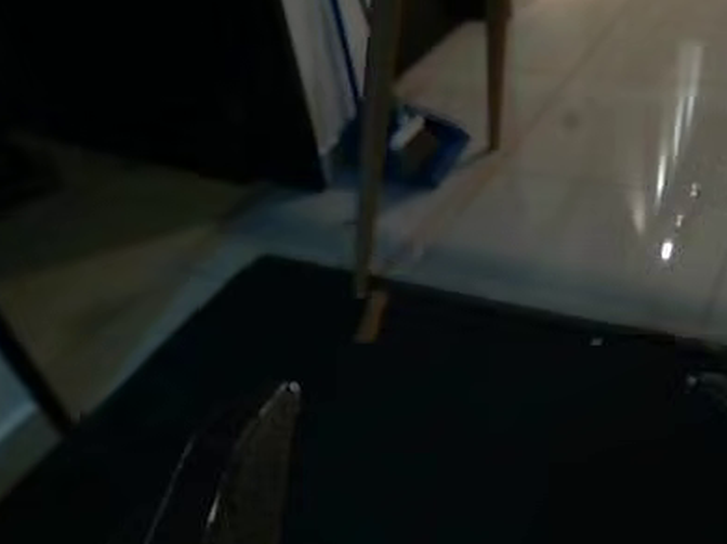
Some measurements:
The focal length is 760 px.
**Quick one: depth of point (726, 405)? Measure in meters.**
0.102m

**please estimate depth for point (726, 422)
Measure in meters.**
0.098m

**Measure the straight-line distance from point (726, 422) to point (724, 413). Measure in meters.**
0.004m

**Tell me the distance from the viewpoint to point (724, 413). Measure in meters.**
0.102m

